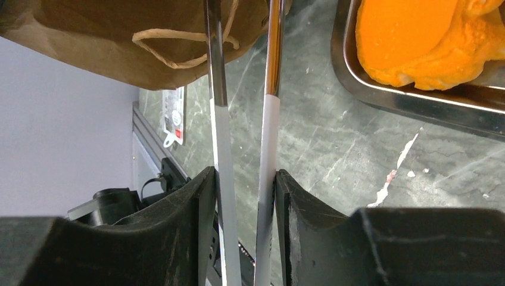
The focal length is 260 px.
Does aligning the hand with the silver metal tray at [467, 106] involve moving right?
yes
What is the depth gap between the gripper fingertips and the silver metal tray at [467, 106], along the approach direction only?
1.2 centimeters
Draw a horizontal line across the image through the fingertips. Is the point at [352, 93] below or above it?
above
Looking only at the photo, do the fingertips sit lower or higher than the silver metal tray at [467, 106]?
lower
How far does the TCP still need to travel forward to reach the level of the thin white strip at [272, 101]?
1.7 centimeters
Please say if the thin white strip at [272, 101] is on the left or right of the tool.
right
